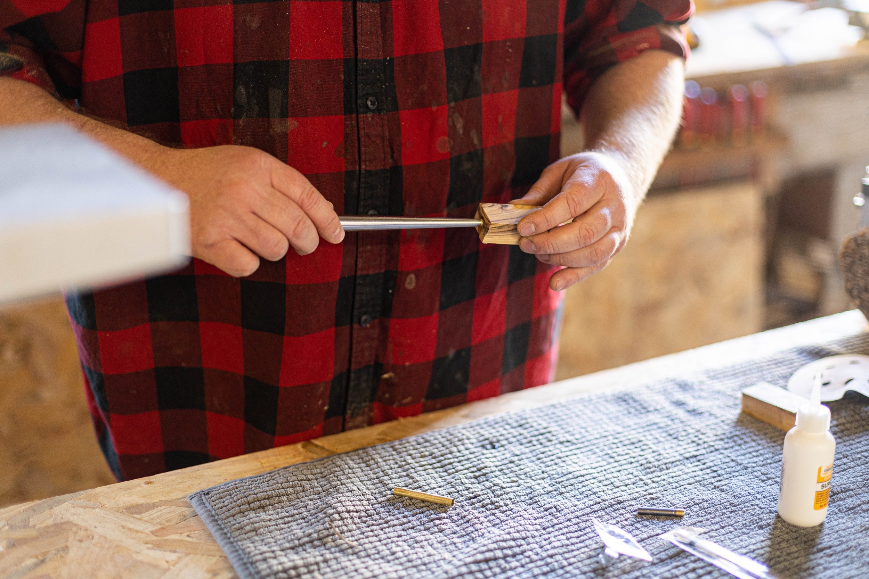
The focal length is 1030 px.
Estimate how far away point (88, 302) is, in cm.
99.4
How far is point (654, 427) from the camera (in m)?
0.950
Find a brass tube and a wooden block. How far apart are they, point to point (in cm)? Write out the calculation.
Brass tube: pixel (422, 496), depth ≈ 83.8 cm
Wooden block: pixel (772, 404), depth ≈ 94.5 cm
Gap across the image ≈ 32.6 cm
Depth gap = 94.5 - 83.8 = 10.7 cm
Total distance = sqrt(gap across the image^2 + depth gap^2) = sqrt(32.6^2 + 10.7^2) = 34.3 cm
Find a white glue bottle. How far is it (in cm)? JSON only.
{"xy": [806, 465], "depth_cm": 79.8}
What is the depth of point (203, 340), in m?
1.021
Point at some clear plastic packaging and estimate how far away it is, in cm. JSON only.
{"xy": [618, 543], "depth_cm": 79.0}
